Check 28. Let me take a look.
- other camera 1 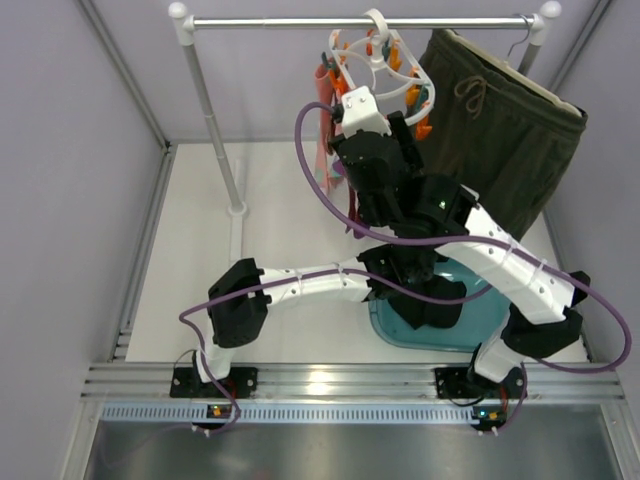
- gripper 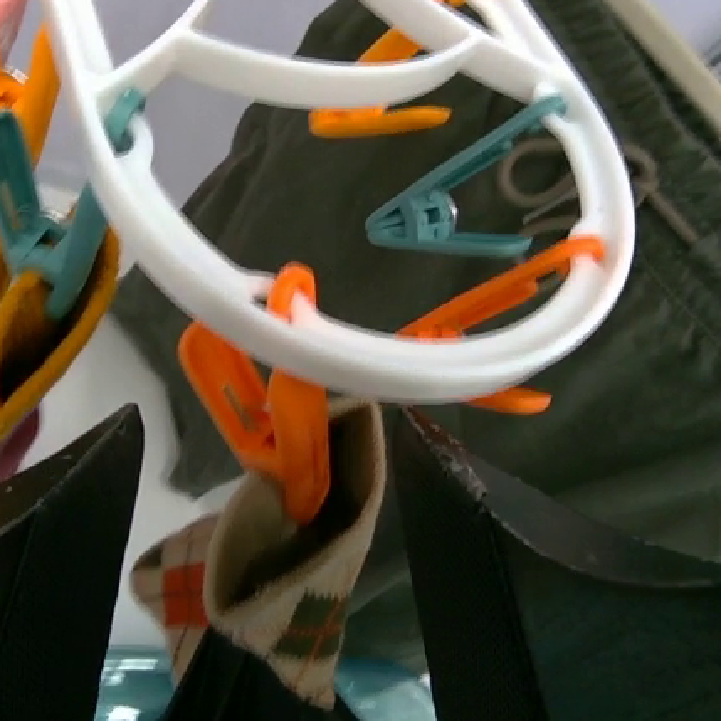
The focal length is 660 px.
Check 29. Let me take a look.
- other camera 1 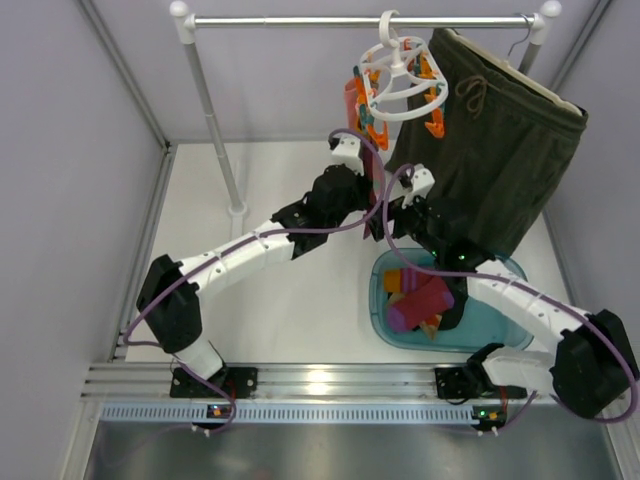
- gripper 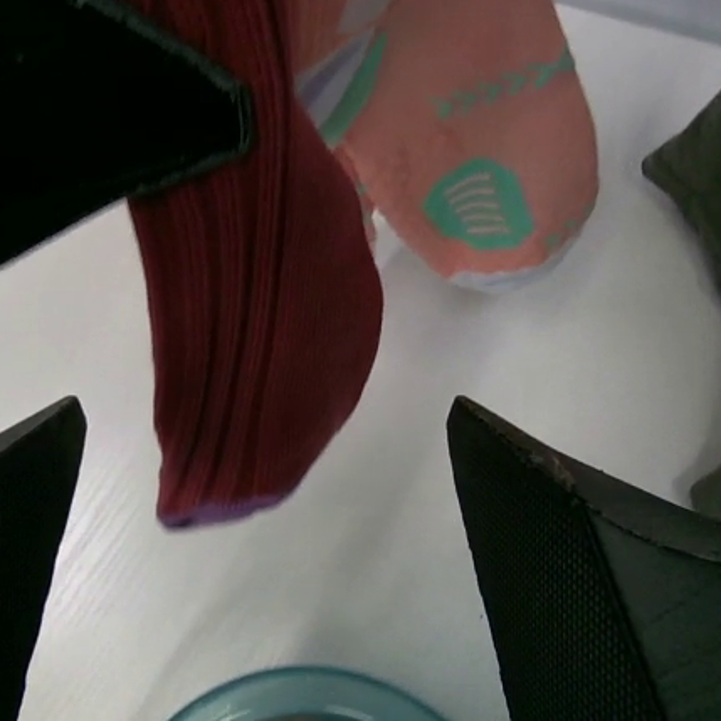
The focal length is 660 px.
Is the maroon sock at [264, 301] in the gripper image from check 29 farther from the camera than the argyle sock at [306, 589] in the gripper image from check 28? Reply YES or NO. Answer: NO.
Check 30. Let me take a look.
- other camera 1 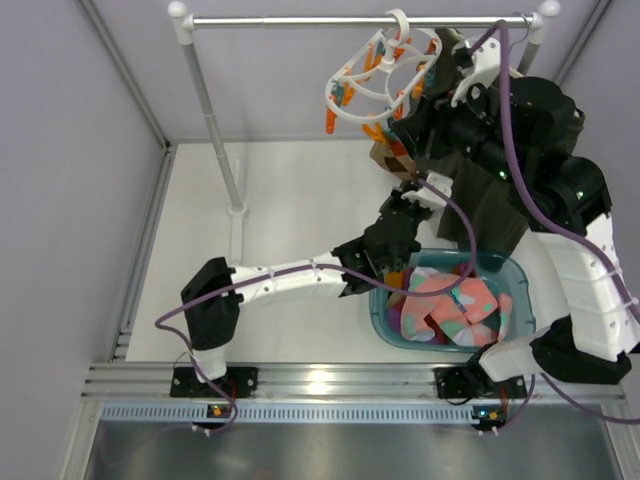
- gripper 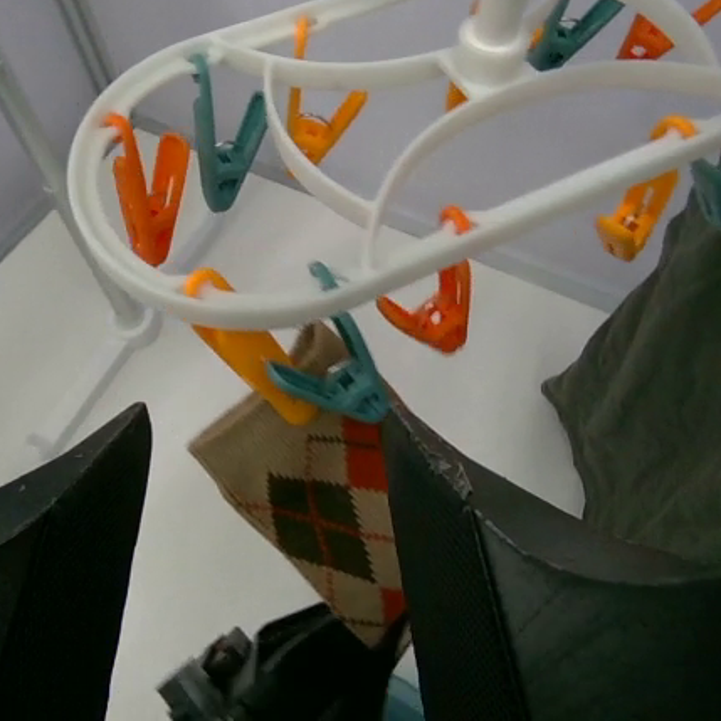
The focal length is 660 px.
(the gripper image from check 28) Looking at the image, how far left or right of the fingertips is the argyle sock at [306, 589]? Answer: Right 10 mm.
